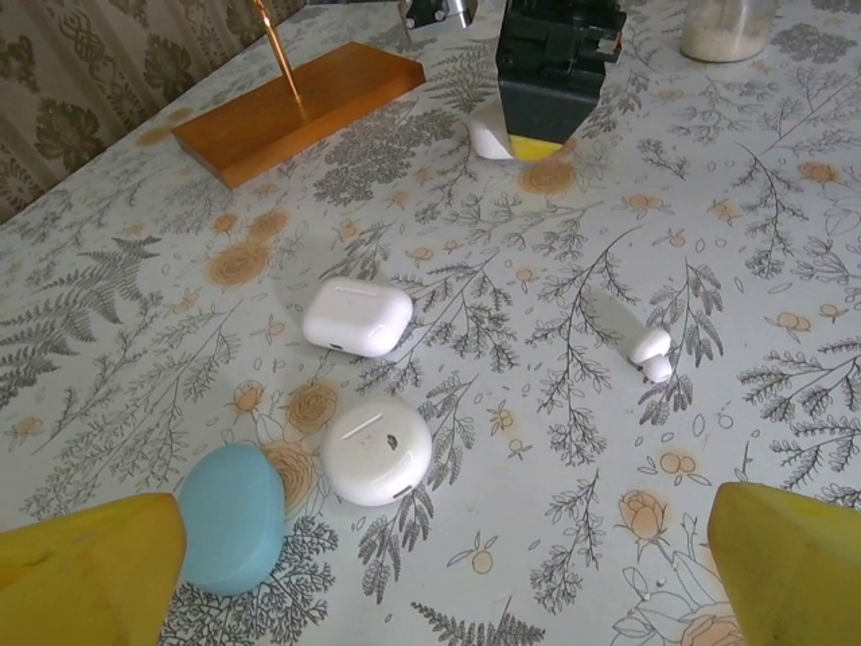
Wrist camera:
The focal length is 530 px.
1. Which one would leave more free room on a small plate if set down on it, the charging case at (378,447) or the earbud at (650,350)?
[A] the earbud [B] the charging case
[A]
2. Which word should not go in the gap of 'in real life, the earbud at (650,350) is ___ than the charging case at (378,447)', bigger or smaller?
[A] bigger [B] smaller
[A]
